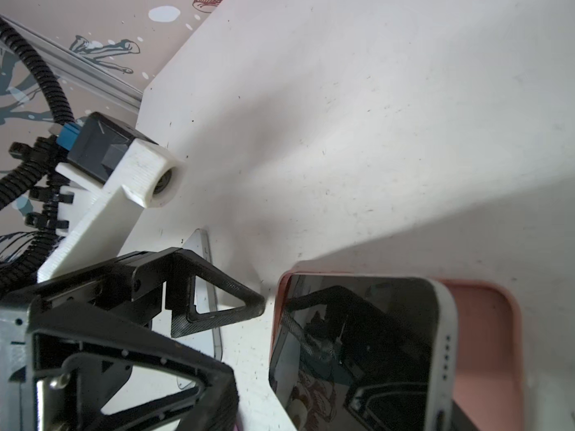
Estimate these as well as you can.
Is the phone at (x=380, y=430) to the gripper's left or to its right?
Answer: right
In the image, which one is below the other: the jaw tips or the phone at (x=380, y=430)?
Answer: the phone at (x=380, y=430)
